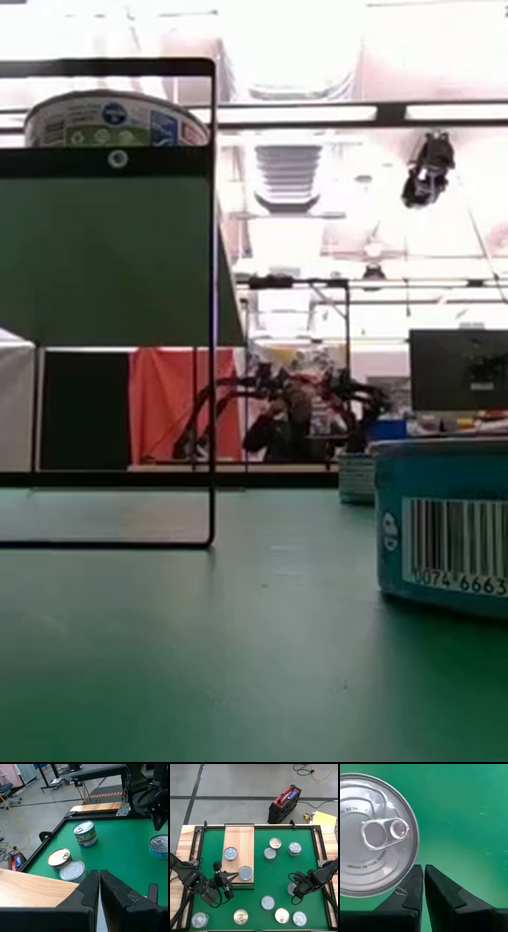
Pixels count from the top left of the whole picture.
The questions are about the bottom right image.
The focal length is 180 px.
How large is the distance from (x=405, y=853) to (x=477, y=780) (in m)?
0.094

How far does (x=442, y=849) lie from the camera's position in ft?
0.578

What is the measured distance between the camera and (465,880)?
190mm

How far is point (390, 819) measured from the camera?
0.444ft

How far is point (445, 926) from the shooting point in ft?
0.220

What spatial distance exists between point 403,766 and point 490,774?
0.080 metres

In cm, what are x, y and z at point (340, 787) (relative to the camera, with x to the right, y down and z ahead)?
(-6.0, -4.3, 11.9)

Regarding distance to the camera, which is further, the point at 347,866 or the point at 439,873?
the point at 347,866

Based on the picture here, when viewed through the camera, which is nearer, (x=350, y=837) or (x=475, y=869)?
(x=350, y=837)

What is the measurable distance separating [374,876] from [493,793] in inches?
5.18

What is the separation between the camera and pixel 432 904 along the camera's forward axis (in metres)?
0.084

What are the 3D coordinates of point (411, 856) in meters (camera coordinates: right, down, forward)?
(-0.011, 0.007, 0.153)

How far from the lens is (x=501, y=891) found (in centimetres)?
20.0

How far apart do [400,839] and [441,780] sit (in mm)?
67

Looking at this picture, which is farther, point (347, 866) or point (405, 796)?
point (405, 796)

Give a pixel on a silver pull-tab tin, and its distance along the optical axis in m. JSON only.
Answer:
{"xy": [354, 833], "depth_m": 0.128}

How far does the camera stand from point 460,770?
159 millimetres

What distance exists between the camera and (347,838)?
12.7cm
